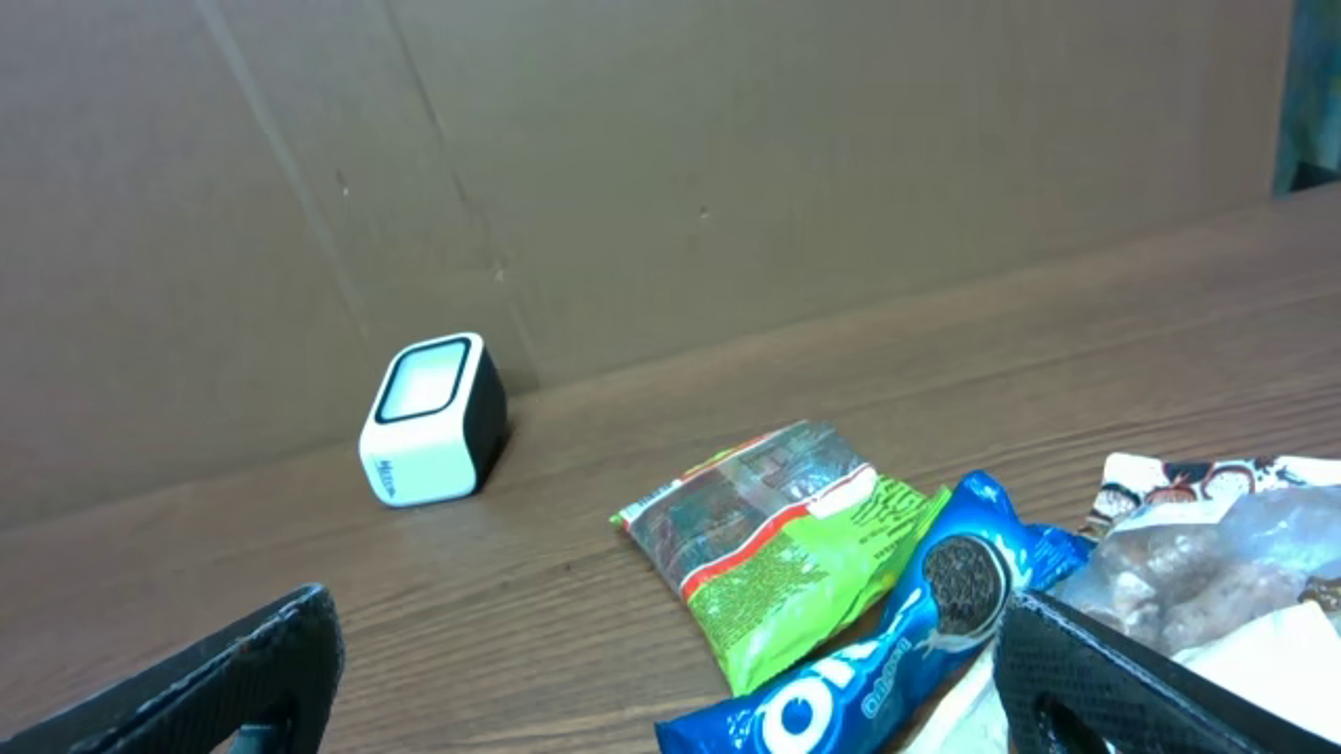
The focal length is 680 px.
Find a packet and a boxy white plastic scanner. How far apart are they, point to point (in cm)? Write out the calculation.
Packet: at (780, 533), depth ≈ 33.9 cm
Boxy white plastic scanner: at (434, 428), depth ≈ 49.7 cm
Offset in the image plane ≈ 22.9 cm
Depth offset = 49.7 − 33.9 = 15.8 cm
Straight-line distance = √(offset in the image plane² + depth offset²) = √(22.9² + 15.8²) = 27.8 cm
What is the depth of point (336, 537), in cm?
51.8
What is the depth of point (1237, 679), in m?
0.18
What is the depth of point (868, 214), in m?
0.58
